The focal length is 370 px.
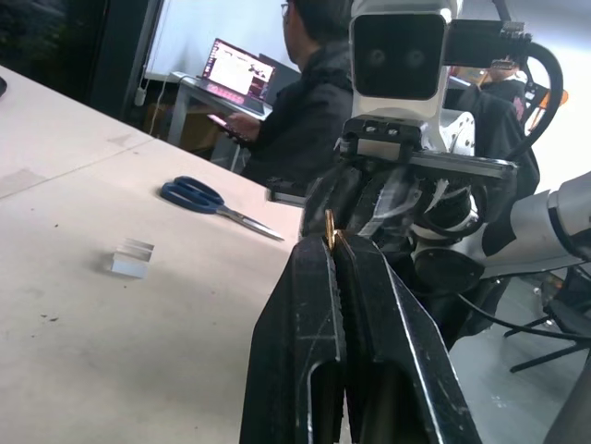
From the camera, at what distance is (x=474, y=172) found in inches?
6.28

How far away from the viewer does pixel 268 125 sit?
969mm

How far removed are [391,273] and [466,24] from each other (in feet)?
0.405

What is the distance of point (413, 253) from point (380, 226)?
8.99 inches

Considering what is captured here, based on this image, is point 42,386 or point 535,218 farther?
point 535,218

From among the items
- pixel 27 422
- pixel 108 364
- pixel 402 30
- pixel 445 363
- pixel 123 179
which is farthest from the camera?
pixel 123 179

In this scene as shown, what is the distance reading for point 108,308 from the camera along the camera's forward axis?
10.71 inches

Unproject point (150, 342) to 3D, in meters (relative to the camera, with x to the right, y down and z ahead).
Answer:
(-0.105, 0.087, 0.263)

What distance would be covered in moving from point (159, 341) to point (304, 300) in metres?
0.237

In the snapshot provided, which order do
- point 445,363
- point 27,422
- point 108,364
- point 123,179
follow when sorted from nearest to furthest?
point 445,363
point 27,422
point 108,364
point 123,179

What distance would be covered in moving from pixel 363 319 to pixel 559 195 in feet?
1.009

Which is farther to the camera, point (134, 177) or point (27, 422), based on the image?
point (134, 177)

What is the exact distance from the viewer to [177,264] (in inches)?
13.87

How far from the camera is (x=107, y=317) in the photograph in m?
0.264

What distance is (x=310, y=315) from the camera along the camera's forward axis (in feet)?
0.205

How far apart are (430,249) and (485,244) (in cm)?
4.8

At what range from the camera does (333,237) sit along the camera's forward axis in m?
0.090

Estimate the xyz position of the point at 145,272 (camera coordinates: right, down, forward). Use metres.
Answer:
(-0.130, 0.043, 0.316)

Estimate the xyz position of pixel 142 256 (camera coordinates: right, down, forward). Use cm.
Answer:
(-13.2, 2.9, 31.4)

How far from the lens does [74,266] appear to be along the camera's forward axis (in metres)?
0.292

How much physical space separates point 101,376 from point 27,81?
1.870 feet

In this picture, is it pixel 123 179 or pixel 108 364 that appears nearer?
pixel 108 364

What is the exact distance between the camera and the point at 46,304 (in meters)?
0.251
